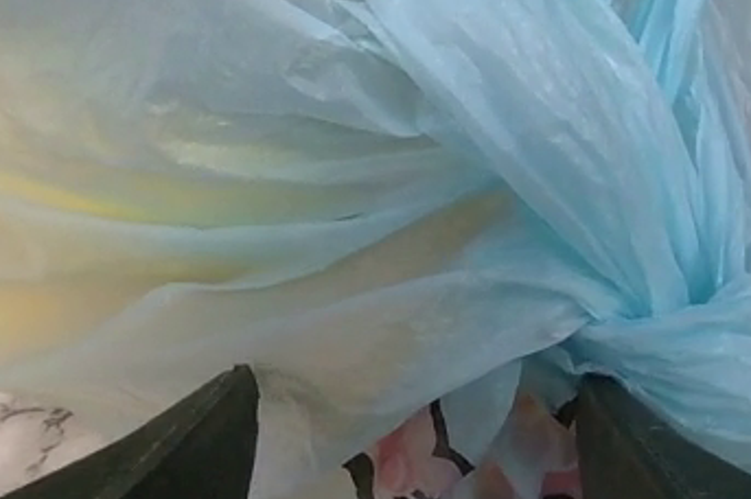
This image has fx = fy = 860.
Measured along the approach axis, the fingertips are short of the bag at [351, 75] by 2.8 centimetres.
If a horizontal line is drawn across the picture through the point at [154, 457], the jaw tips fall above it.
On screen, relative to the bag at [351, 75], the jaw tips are lower.
